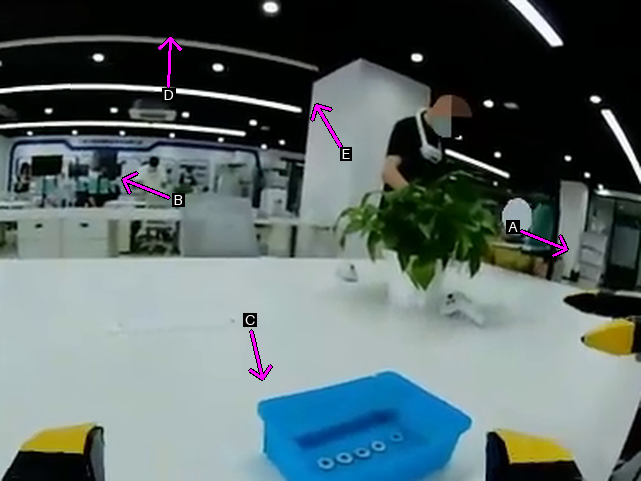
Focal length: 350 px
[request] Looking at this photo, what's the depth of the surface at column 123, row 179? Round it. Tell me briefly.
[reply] Maybe 15 ft.
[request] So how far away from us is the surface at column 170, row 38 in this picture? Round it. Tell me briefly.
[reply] 10 ft.
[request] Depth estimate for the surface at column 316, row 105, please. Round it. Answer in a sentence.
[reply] It's roughly 12 ft from the lens.
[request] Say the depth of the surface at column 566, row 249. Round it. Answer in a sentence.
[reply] It's 15 ft away.
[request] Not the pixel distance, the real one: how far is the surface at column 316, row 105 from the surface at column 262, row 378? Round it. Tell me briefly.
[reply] Straight line: 13 ft.
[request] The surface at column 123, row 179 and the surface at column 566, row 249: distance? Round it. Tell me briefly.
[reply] About 24 ft apart.
